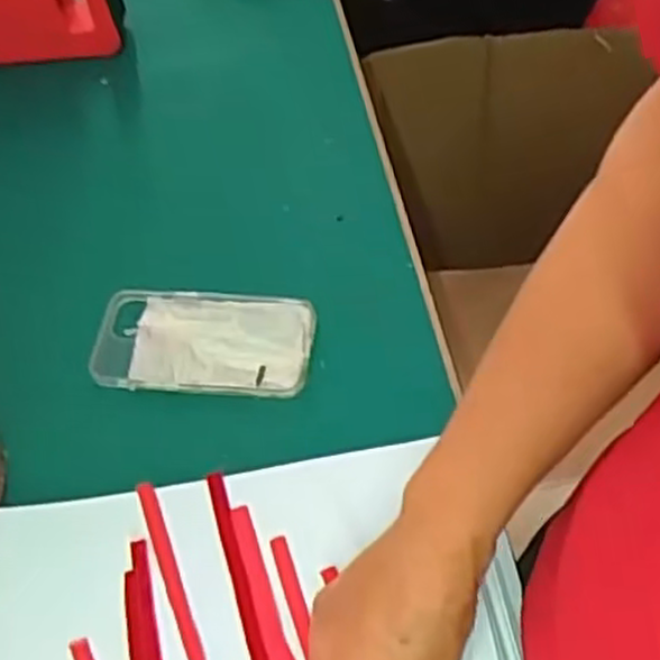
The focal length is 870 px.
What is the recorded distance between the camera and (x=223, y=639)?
0.467 meters

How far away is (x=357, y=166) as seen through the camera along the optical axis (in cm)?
65.7

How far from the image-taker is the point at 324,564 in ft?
1.579

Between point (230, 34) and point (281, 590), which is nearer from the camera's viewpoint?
point (281, 590)

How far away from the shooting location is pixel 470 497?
0.369 meters

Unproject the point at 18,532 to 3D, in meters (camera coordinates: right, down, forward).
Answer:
(-0.180, 0.117, 0.509)

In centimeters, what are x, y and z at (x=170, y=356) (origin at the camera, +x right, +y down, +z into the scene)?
(-11.0, 1.9, 60.7)

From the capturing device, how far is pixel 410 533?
391 millimetres

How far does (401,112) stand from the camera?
1090 mm

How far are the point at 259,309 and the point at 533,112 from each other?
639mm

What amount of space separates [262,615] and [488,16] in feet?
2.597

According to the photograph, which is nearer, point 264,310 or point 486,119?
point 264,310

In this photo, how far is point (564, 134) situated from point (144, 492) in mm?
831

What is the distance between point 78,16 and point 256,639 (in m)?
0.560

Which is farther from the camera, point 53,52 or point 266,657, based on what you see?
point 53,52

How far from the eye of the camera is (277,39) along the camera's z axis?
0.766 meters

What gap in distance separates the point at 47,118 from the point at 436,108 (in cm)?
48.6

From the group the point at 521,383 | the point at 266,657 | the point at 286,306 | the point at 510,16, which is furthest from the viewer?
the point at 510,16

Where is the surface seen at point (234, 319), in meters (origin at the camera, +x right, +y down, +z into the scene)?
(-0.067, -0.007, 0.619)

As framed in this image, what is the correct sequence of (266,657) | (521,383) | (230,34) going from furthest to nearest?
(230,34) > (266,657) > (521,383)

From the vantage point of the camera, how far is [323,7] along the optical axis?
0.775 m

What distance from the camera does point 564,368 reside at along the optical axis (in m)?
0.359

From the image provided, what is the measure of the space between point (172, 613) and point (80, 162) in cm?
44.9
